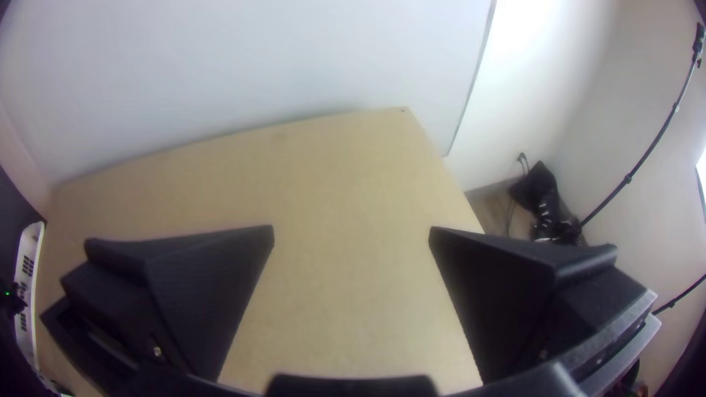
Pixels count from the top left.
Please give distance of the surface at [471, 298] from the surface at [401, 37]. [metres] Format: JSON

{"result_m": 0.634}

Tell me the distance from the viewpoint to the surface at [441, 294]. [metres] Format: JSON

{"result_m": 0.316}

Checking: how far is the surface at [431, 58] from my camera right now (metres)? Format: JSON

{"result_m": 0.638}

Find the depth of the surface at [201, 39]. [metres] Format: JSON

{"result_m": 0.437}

In this photo, does the surface at [471, 298] lie less than 0.1 m from the point the shot was taken from? Format: JSON

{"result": true}

What is the distance between the surface at [441, 294] and the surface at [546, 180], measured point to point (metres)? Format: JSON

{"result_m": 1.461}

Judge whether the surface at [515, 150] lies more than 2 m away from the camera. Format: JSON

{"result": false}

